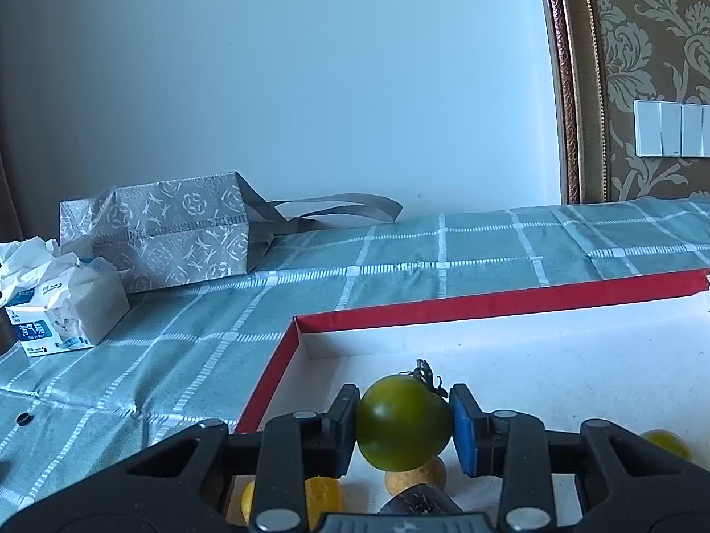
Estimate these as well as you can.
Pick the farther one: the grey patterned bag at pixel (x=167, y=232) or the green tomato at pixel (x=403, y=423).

the grey patterned bag

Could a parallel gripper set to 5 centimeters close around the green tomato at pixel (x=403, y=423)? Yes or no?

yes

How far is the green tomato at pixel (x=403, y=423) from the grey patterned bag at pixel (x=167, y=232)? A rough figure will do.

44 centimeters

